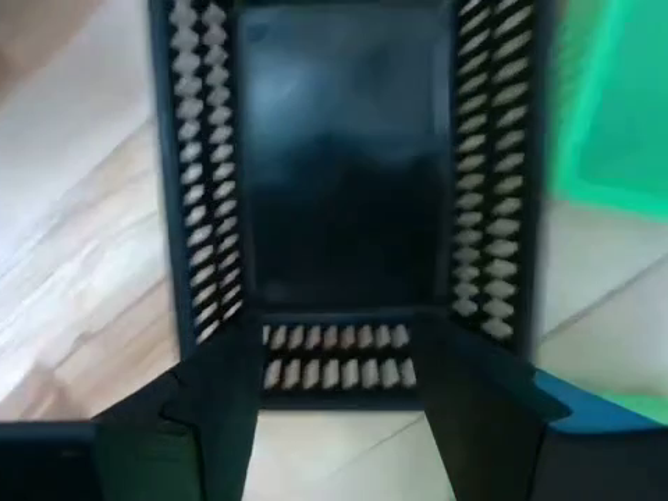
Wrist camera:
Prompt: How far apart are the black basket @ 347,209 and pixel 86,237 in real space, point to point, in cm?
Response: approximately 11.3 centimeters

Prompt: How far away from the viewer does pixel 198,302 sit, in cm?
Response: approximately 14.7 centimeters

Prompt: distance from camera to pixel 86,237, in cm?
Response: approximately 18.7 centimeters

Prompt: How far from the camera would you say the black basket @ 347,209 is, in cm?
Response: approximately 18.6 centimeters

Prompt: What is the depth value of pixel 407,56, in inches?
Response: approximately 6.9 inches

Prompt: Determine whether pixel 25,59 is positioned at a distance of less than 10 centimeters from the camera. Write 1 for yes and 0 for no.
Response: 0

